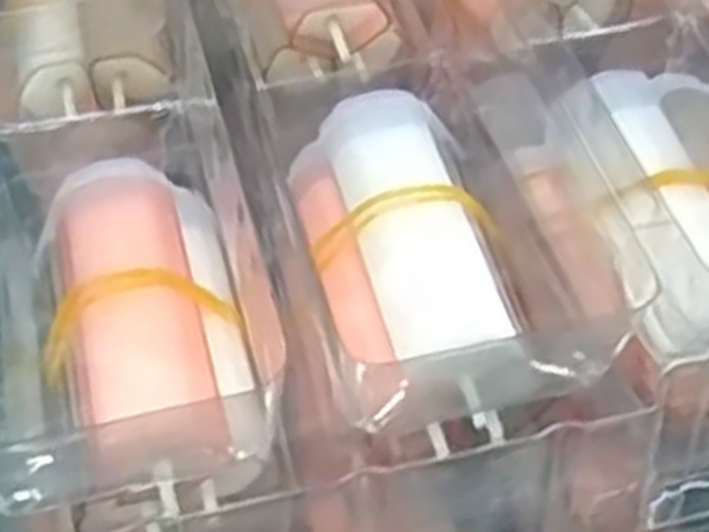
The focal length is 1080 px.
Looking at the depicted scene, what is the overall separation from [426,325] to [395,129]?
42 millimetres

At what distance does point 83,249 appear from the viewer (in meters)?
0.20

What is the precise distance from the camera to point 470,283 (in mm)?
194

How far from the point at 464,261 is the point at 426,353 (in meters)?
0.02

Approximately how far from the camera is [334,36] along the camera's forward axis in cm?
24.7

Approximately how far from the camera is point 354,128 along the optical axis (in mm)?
213

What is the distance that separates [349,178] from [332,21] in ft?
0.18

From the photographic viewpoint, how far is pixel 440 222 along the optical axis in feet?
0.65

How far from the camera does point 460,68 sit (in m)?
0.25

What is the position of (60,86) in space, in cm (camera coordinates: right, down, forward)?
(-6.6, -4.0, 23.7)

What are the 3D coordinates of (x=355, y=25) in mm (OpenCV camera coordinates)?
(0, -56, 248)

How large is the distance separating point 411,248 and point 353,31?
0.240 ft

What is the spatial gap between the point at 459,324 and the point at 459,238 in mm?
16

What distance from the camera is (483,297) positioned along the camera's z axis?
193mm

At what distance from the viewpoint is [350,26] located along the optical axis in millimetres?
248

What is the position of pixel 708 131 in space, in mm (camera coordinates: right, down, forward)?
(69, -26, 214)

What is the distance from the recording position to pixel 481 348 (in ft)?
0.62
